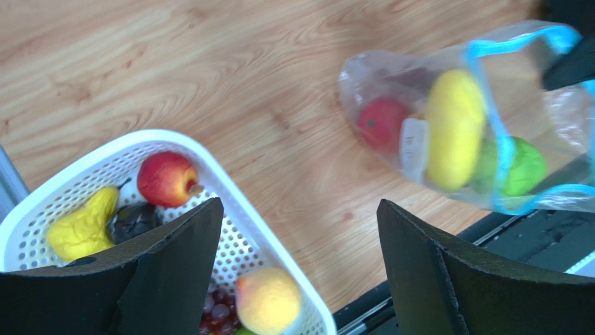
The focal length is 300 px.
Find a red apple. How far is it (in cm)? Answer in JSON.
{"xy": [168, 185], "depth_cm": 33.4}
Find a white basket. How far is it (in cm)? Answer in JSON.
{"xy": [251, 248], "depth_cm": 41.5}
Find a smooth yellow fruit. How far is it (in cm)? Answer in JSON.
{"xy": [77, 237], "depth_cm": 32.2}
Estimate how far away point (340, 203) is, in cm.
44.3
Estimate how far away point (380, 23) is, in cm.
45.5
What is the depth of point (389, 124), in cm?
35.1
